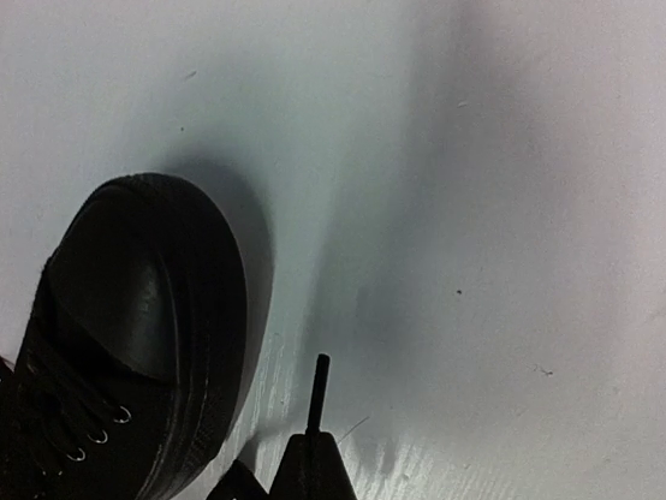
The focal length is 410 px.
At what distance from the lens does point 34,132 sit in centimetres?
18.4

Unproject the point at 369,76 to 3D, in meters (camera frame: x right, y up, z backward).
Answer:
(0.013, 0.061, -0.138)

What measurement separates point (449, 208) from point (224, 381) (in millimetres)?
90

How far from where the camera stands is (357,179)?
0.138m

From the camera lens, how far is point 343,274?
0.138 metres

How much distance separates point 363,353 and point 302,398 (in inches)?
1.10

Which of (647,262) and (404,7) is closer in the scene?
(647,262)

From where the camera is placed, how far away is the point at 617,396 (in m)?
0.113

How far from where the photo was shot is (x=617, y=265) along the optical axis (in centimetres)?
11.5

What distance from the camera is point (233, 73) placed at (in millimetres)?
151

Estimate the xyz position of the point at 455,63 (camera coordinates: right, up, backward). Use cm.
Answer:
(4.3, 6.5, -13.0)

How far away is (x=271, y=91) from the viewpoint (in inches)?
5.79

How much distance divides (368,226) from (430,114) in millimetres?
44

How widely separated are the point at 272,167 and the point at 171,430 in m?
0.095

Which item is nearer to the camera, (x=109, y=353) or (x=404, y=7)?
(x=109, y=353)

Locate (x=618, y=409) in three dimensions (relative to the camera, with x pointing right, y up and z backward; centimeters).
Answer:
(9.9, -5.5, -11.3)

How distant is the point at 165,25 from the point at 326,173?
11.0 cm

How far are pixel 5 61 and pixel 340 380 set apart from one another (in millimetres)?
290

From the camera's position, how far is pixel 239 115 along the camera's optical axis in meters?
0.150

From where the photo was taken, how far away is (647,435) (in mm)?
109

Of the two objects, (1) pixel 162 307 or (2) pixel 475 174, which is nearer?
(1) pixel 162 307
